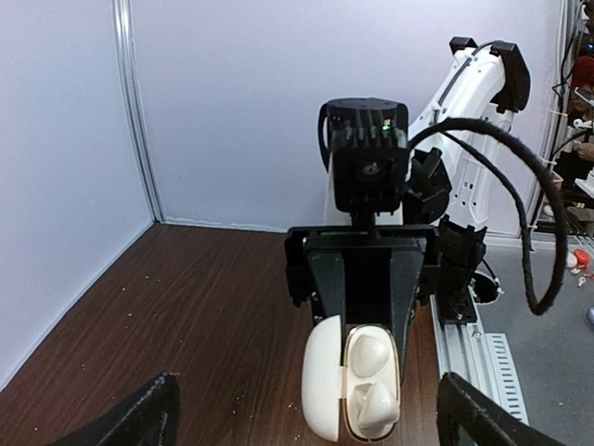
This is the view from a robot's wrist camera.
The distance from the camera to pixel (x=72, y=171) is 54.6 cm.
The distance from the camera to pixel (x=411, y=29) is 50.6 cm.
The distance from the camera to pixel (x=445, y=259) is 49.5 cm.
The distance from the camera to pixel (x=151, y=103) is 70.1 cm.
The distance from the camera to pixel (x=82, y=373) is 39.2 cm.
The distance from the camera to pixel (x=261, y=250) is 68.6 cm.
